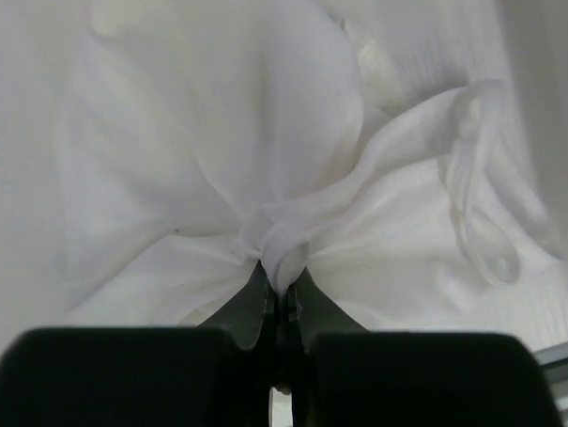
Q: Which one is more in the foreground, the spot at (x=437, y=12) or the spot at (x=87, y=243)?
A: The nearer one is the spot at (x=437, y=12).
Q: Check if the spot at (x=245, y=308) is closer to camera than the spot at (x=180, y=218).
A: Yep
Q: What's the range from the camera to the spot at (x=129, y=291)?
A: Depth: 186 millimetres.
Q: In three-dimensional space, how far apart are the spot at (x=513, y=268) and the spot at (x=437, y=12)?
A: It's about 125 millimetres.
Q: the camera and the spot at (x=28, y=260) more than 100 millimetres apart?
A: Yep
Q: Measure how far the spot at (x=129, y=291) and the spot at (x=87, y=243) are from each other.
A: Straight line: 34 millimetres.
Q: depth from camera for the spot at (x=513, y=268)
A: 176 millimetres or so.
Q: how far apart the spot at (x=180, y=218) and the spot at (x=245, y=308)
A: Somewhere around 104 millimetres.
